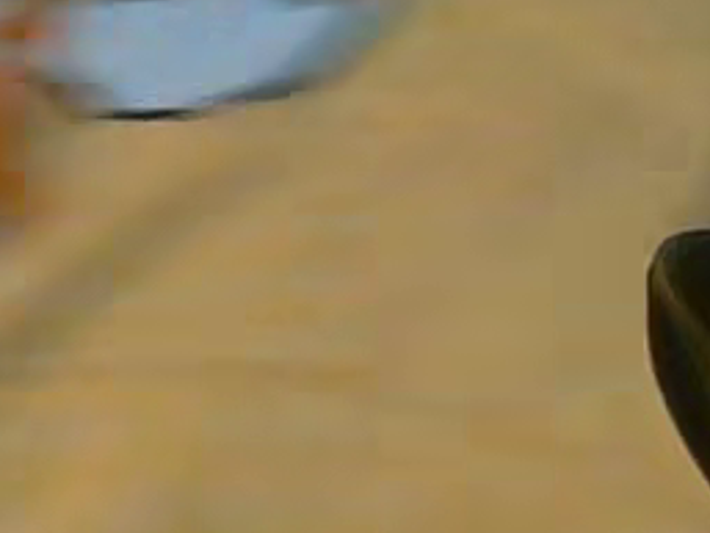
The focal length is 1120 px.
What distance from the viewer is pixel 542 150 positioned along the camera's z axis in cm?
38.6

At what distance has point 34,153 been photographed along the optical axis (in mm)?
338

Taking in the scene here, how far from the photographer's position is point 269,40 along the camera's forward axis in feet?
1.383

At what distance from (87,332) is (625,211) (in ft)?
0.580

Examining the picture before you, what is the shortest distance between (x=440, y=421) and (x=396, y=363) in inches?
0.82

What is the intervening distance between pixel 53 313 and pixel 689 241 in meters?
0.218

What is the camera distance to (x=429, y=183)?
36.4cm

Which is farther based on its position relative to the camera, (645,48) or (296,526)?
(645,48)

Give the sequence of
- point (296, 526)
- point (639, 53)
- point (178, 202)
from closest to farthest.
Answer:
point (296, 526) < point (178, 202) < point (639, 53)

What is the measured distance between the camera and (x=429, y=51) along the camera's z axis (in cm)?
42.8

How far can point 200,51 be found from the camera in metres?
0.409

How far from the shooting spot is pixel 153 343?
0.966ft

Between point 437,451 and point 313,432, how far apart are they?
1.22 inches

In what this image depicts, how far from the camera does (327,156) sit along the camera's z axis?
0.367 m

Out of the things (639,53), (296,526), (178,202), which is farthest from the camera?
(639,53)

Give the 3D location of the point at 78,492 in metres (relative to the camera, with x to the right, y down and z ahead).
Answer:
(-0.064, 0.053, 0.260)

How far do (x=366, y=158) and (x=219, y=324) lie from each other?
0.301 feet

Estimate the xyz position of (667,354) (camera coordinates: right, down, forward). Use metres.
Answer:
(0.029, 0.008, 0.110)

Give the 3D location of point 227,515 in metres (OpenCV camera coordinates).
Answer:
(-0.030, 0.057, 0.266)

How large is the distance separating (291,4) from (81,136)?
0.130m

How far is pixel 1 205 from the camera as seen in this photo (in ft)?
1.030

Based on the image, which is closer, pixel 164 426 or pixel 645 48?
pixel 164 426

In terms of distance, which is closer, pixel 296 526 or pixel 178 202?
pixel 296 526
